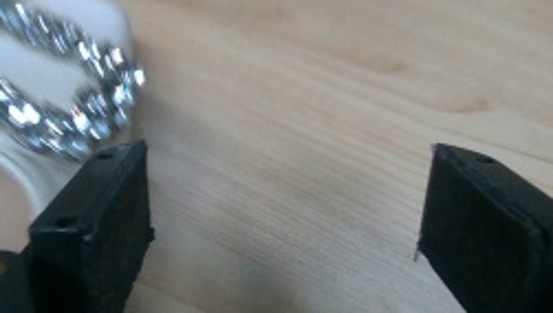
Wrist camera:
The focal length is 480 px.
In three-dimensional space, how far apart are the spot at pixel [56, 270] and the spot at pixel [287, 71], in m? Around 0.125 m.
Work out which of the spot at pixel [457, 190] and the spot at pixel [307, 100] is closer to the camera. The spot at pixel [457, 190].
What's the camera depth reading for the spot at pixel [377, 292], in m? Around 0.144 m.
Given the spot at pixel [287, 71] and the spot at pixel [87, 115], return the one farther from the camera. The spot at pixel [287, 71].
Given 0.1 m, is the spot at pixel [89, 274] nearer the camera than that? Yes.
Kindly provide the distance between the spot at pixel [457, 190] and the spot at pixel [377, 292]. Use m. Around 0.061 m.
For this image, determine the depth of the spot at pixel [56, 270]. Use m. Around 0.066 m.
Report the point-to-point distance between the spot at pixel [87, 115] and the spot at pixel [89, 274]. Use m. Around 0.041 m.
